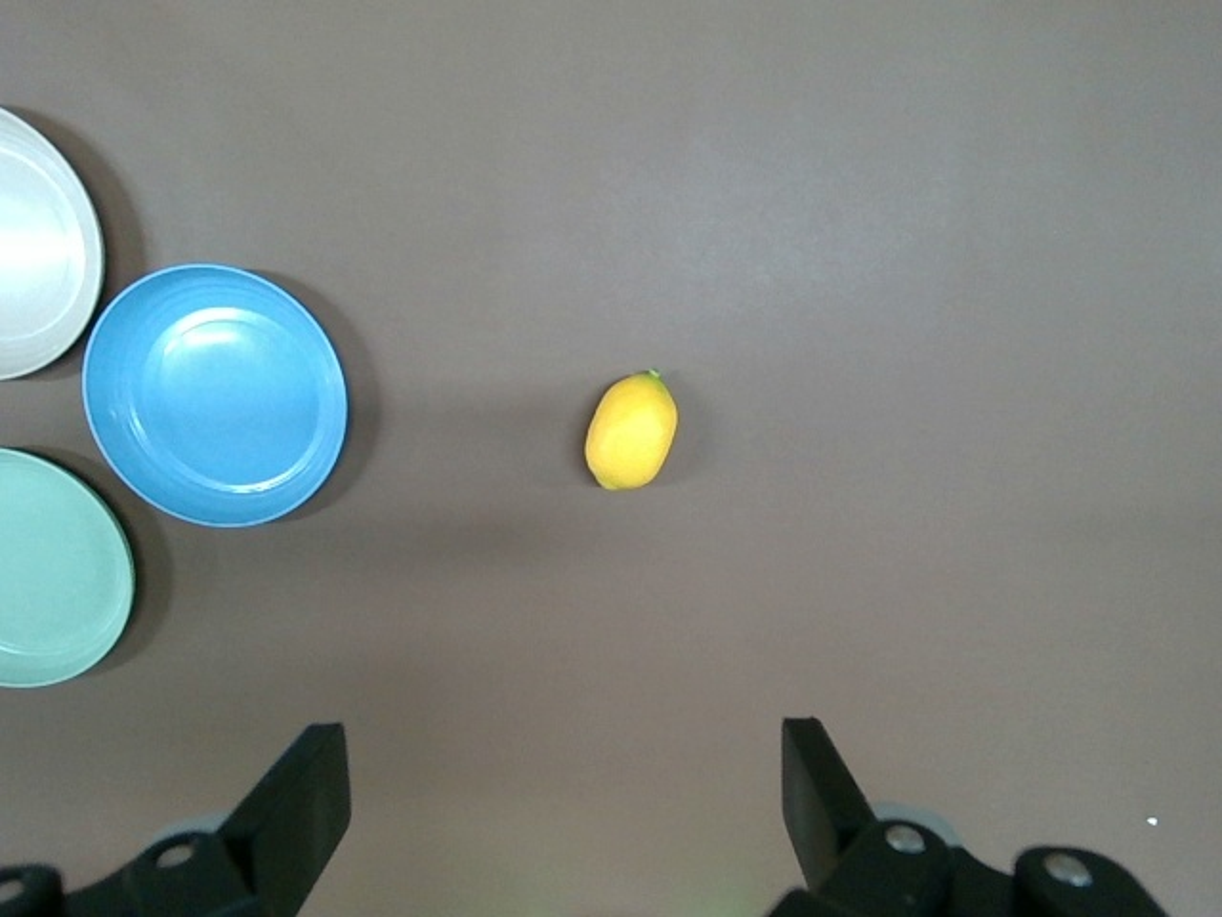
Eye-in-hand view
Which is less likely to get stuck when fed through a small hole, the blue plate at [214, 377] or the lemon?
The lemon
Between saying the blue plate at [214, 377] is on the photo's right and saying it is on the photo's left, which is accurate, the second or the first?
The second
